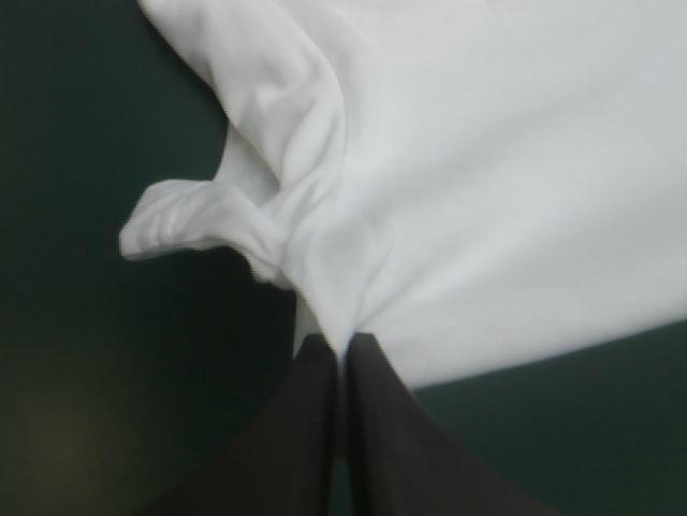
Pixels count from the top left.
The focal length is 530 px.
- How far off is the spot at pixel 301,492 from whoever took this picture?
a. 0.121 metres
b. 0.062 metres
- b. 0.062 metres
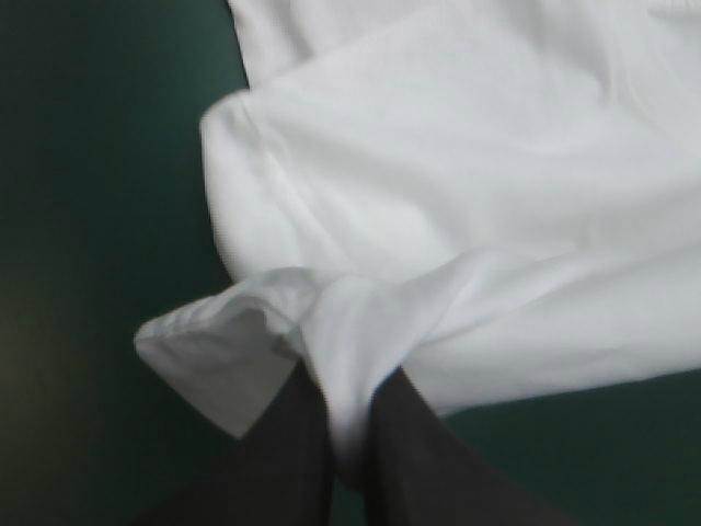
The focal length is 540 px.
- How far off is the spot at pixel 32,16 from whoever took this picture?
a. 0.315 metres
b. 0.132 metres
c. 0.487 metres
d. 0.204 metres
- d. 0.204 metres
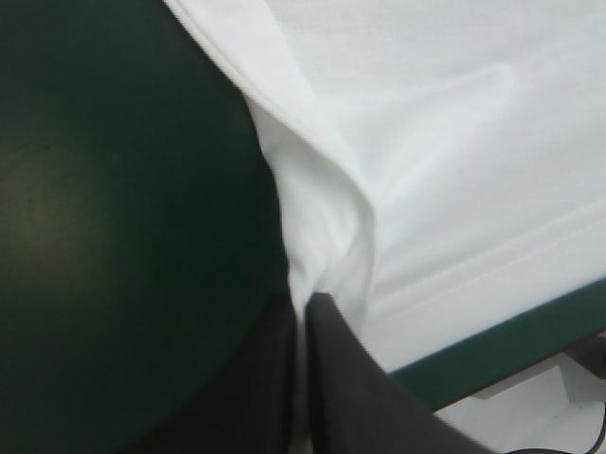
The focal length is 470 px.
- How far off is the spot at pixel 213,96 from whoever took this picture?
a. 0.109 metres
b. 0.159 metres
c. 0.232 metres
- b. 0.159 metres
